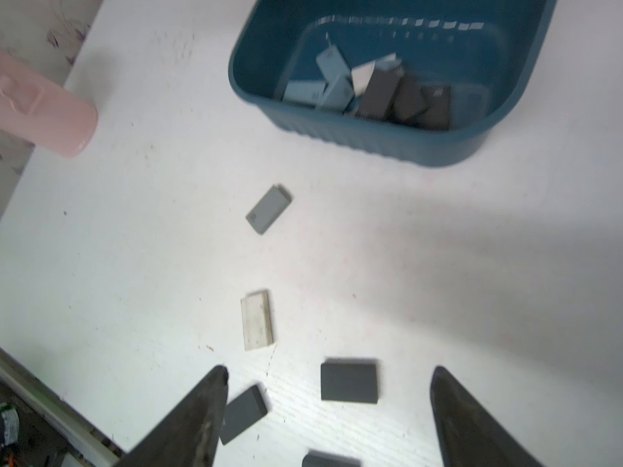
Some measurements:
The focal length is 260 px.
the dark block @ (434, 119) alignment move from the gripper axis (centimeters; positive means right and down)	[+9.3, -6.8]
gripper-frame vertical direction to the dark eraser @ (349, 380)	down
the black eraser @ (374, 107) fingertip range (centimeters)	20.0
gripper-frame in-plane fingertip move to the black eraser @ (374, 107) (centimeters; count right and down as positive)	[+4.1, -7.6]
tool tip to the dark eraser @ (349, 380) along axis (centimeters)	7.4
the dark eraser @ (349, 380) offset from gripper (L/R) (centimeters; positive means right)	+1.9
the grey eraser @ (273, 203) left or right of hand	left
